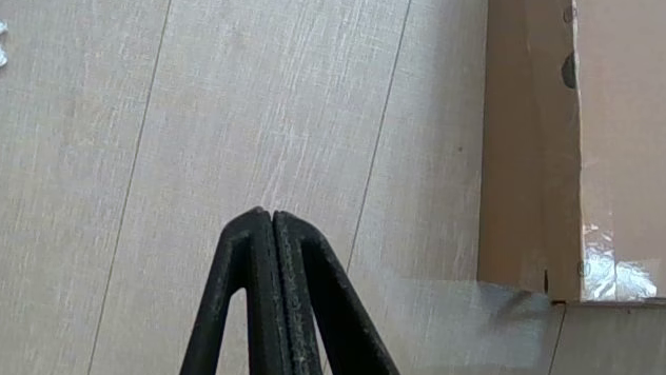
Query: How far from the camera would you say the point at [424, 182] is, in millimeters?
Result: Looks like 690mm.
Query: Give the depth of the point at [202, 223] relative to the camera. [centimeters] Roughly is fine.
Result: Somewhere near 65cm.
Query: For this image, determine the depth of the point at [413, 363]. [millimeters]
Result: Roughly 670mm from the viewpoint.
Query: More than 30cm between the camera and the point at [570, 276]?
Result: Yes.
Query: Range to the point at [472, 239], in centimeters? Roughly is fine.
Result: 69cm from the camera.
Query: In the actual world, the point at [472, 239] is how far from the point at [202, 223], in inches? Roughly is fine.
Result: Close to 10in.
